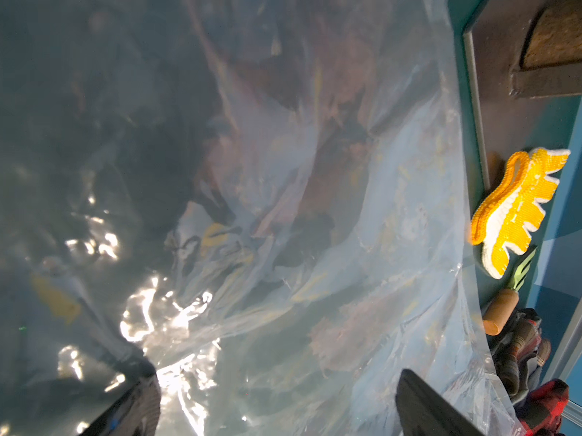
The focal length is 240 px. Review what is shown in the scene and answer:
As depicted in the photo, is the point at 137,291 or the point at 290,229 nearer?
the point at 137,291

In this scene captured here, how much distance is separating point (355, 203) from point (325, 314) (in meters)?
0.06

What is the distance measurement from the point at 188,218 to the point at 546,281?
2.052ft

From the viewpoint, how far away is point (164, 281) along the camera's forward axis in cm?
7.9

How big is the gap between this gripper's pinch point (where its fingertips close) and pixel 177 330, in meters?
0.04

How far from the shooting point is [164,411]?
9.2cm

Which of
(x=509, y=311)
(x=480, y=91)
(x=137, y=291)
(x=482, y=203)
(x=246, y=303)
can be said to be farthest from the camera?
(x=509, y=311)

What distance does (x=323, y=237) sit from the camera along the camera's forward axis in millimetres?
113

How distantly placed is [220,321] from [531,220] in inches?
13.63

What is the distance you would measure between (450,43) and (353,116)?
0.243ft

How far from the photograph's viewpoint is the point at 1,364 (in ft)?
0.20

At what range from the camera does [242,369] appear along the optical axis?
109 millimetres

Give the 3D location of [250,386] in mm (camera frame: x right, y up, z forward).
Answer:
(-20, -76, 115)

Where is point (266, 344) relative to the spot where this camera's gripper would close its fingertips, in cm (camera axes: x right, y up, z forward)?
(-0.7, -0.3, 2.0)

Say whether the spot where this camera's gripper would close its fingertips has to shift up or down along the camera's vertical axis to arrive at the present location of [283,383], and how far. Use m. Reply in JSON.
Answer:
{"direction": "down", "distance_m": 0.030}

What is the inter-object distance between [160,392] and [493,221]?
0.858 feet

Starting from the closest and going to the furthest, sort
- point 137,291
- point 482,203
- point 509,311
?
point 137,291 → point 482,203 → point 509,311

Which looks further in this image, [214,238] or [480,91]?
[480,91]

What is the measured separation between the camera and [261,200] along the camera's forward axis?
0.294ft

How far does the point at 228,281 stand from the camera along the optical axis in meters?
0.09

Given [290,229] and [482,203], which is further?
[482,203]

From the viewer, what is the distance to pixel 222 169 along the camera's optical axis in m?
0.08

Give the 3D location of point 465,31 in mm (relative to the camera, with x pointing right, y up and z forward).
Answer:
(88, 88, 131)

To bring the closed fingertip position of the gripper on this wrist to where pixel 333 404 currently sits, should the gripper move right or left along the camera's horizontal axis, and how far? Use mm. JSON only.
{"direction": "right", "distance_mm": 33}

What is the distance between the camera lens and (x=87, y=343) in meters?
0.07

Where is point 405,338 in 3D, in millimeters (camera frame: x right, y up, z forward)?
(90, -90, 196)

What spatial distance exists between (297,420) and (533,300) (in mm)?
561
